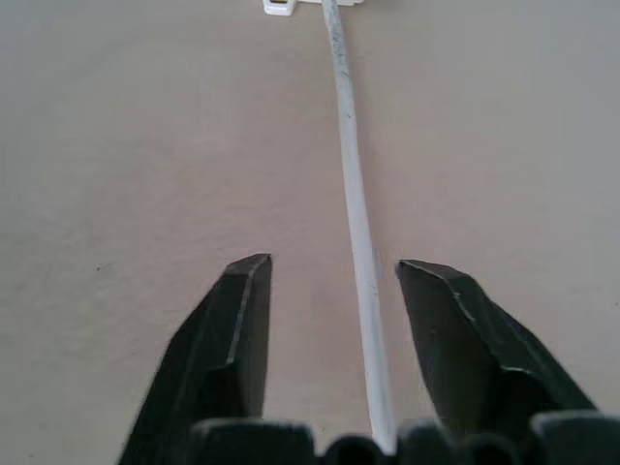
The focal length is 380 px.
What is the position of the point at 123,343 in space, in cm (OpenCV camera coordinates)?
(-6.5, 4.0, 13.5)

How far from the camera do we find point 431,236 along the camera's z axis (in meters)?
0.156

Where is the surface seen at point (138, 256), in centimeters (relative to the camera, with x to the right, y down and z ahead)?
(-6.4, 0.9, 14.7)

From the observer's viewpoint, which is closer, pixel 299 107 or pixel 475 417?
pixel 475 417

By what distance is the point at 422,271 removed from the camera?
8.8 cm

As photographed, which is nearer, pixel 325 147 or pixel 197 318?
pixel 197 318

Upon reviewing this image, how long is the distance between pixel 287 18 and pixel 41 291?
17.3 centimetres

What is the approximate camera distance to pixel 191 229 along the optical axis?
0.152 metres

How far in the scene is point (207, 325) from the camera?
6.8cm

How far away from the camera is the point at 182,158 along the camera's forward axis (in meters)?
0.163

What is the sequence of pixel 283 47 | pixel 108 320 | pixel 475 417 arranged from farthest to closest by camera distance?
pixel 283 47
pixel 108 320
pixel 475 417

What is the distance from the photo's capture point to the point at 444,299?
7.7cm

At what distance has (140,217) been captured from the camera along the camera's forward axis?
0.499 ft

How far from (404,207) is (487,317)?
0.095 metres

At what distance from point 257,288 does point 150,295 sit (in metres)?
0.078

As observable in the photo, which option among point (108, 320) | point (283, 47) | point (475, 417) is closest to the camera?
point (475, 417)

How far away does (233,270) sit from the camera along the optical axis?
8.2 centimetres

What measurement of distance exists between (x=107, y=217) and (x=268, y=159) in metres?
0.070

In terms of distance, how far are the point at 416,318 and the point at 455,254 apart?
2.91 inches

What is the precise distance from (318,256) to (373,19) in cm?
13.8

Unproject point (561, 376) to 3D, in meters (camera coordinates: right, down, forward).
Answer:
(0.041, 0.023, 0.061)

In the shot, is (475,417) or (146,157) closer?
(475,417)

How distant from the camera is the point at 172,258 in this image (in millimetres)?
147
